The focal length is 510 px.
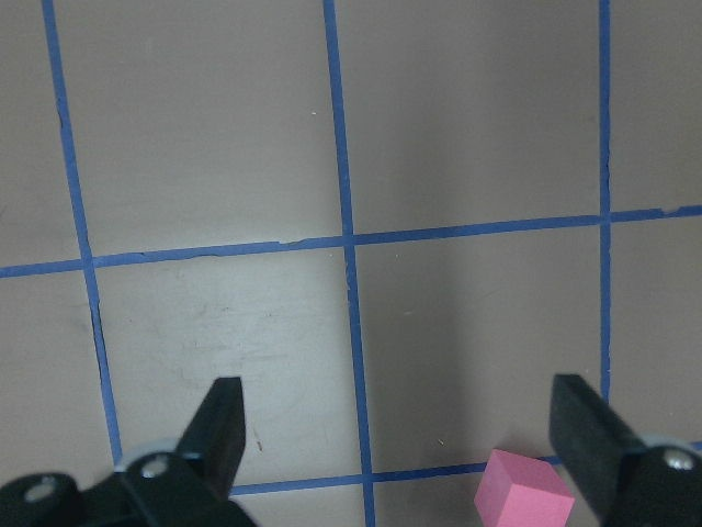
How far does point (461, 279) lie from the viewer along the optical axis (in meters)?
0.48

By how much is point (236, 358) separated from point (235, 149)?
0.19m

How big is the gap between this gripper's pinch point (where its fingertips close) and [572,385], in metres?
0.05

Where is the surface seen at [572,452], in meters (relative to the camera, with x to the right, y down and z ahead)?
(0.054, 0.048, 0.130)

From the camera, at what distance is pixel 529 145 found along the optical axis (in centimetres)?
46.4

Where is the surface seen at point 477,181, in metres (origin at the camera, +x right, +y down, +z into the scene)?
(0.107, -0.073, 0.467)

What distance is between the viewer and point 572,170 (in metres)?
0.47

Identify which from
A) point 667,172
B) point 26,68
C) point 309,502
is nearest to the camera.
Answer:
point 26,68

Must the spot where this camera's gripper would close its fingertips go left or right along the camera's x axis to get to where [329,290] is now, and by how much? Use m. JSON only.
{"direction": "left", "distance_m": 0.040}

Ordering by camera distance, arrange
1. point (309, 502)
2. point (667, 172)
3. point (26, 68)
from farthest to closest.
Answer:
1. point (309, 502)
2. point (667, 172)
3. point (26, 68)

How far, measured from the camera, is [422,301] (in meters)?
0.48

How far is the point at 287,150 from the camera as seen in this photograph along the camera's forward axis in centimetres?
45.8

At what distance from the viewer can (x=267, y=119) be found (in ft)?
1.49

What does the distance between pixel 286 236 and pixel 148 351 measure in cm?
17.0

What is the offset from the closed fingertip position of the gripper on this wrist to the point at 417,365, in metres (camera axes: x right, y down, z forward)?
(0.043, 0.060, 0.332)

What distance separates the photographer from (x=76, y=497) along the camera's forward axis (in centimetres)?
9.5

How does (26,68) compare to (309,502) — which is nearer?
(26,68)

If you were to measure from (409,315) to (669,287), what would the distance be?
0.25 meters

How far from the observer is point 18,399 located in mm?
482

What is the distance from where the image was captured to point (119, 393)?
1.592ft

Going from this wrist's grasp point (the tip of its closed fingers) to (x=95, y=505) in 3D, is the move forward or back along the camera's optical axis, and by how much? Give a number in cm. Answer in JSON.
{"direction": "back", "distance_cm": 6.3}

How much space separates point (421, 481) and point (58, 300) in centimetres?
38.6

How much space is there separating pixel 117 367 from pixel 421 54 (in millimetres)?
399

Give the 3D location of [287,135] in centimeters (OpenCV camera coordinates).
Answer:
(-6.4, -11.2, 45.6)

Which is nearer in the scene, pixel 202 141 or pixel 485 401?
pixel 202 141

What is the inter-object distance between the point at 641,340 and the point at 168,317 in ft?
1.48
